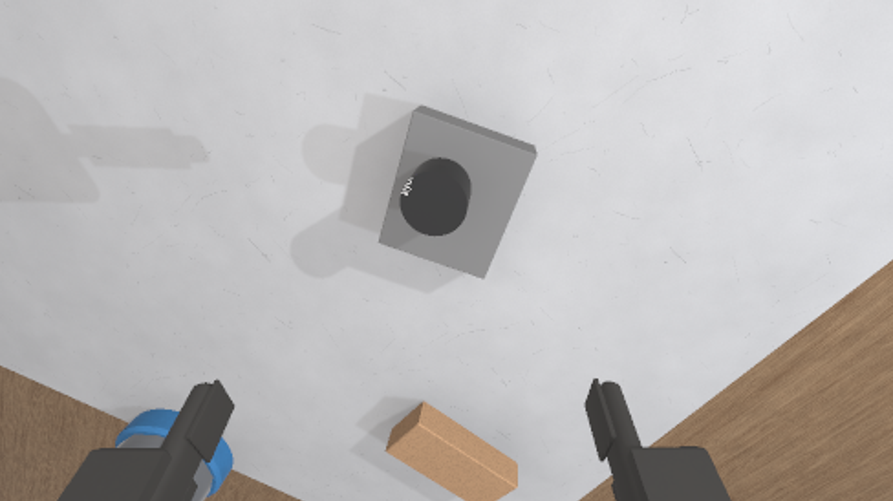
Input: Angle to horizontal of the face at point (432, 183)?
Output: 0°.
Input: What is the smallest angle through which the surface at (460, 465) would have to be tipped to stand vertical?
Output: 89°.
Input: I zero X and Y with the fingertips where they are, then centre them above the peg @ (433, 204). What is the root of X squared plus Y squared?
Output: 20 mm.
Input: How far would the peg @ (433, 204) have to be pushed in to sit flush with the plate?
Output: 24 mm.
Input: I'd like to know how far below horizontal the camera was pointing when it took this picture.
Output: 63°.
